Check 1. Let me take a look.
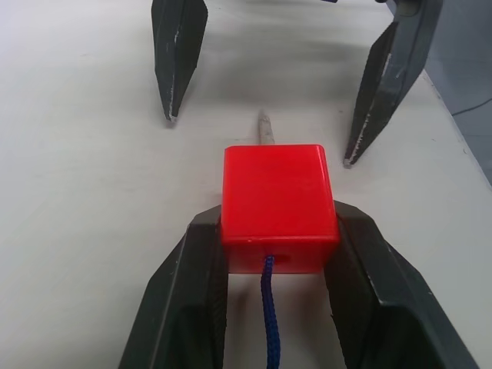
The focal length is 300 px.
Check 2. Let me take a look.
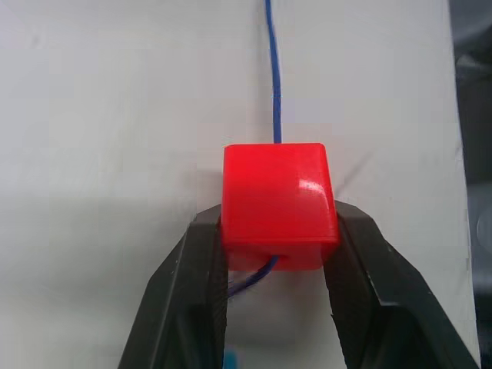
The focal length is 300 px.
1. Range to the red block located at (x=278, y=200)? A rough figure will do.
~79 millimeters
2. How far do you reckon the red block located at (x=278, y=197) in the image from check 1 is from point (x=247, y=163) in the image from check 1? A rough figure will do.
~14 millimeters
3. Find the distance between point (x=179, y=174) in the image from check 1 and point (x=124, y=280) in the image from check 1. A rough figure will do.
~44 millimeters
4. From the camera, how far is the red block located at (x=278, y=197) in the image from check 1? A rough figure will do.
~78 millimeters
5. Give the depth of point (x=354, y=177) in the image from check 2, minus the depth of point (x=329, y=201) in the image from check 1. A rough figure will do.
33 millimeters
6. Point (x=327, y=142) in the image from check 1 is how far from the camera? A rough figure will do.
~131 millimeters
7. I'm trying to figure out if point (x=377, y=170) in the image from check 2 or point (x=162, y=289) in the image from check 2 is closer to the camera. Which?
point (x=162, y=289) in the image from check 2
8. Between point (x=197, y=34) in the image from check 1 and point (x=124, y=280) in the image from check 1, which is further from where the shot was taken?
point (x=197, y=34) in the image from check 1
